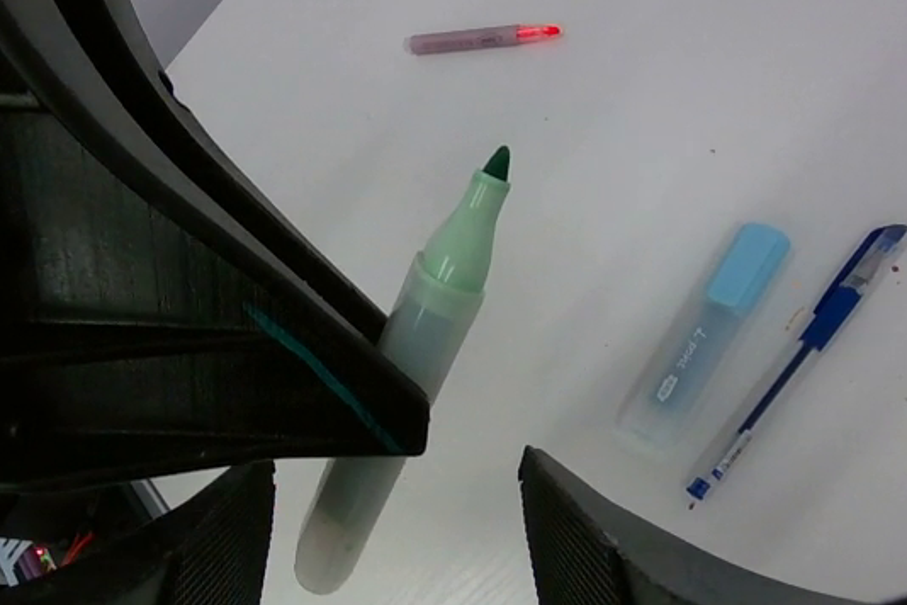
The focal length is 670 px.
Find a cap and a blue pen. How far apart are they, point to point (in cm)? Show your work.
Cap: pixel (756, 254), depth ≈ 30.2 cm
Blue pen: pixel (885, 242), depth ≈ 28.9 cm
Offset in the image plane ≈ 5.1 cm
Depth offset = 30.2 - 28.9 = 1.3 cm
Straight-line distance = sqrt(offset in the image plane^2 + depth offset^2) = sqrt(5.1^2 + 1.3^2) = 5.3 cm
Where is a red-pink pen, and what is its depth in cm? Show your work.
Position in the image: (503, 34)
Edges: (406, 46), (562, 30)
Size in the image = sqrt((562 - 406)^2 + (46 - 30)^2) = 157 px
Actual size ≈ 10.4 cm
Depth = focal length * actual size / size in the image = 670 * 10.4 / 157 = 44.4 cm
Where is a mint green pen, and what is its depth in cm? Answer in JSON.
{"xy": [439, 301], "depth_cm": 12.4}
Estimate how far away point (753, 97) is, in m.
0.34
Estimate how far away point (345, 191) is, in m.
0.44
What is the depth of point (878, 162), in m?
0.30
